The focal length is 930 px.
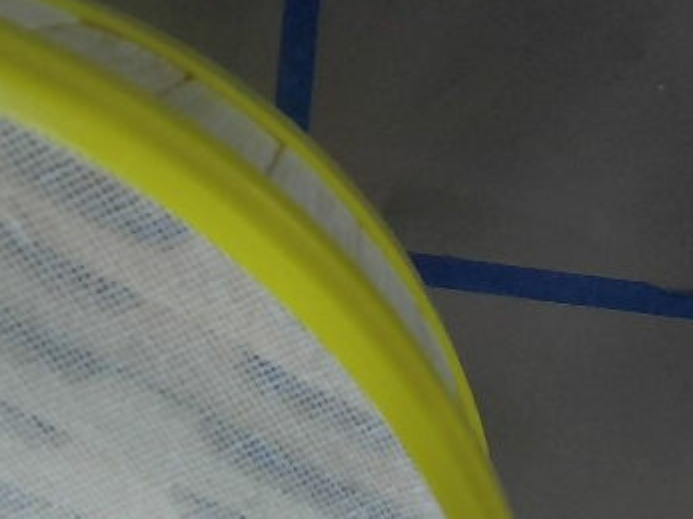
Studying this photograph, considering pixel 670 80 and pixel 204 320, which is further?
pixel 670 80

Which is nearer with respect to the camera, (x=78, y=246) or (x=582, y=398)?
(x=78, y=246)

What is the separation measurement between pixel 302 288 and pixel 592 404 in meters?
0.199

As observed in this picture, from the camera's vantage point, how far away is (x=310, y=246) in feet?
0.388

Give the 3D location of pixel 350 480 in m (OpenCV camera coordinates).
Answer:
(0.001, 0.037, 0.155)

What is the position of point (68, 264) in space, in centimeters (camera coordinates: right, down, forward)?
(-4.3, 0.1, 14.9)

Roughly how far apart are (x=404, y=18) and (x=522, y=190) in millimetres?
59

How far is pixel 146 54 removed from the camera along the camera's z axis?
14.2 centimetres

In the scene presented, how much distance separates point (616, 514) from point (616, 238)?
97 millimetres

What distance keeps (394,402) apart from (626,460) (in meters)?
0.201

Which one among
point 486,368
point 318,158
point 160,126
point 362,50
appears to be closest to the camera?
point 160,126

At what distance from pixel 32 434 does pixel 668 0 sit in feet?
0.664

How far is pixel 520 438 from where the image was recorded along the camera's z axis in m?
0.297

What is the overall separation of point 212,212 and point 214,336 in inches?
1.51

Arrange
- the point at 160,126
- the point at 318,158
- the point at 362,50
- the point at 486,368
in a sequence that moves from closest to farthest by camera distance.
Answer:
the point at 160,126
the point at 318,158
the point at 362,50
the point at 486,368

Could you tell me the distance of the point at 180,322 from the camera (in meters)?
0.150

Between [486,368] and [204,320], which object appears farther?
[486,368]

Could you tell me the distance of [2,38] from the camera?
113 mm

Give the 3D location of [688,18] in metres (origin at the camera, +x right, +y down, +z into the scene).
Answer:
(0.096, -0.068, 0.262)

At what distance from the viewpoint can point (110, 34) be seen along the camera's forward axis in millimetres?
140

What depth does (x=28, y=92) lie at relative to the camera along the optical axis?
0.112m

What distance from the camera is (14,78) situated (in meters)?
0.112

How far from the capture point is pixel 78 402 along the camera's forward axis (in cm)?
15.7
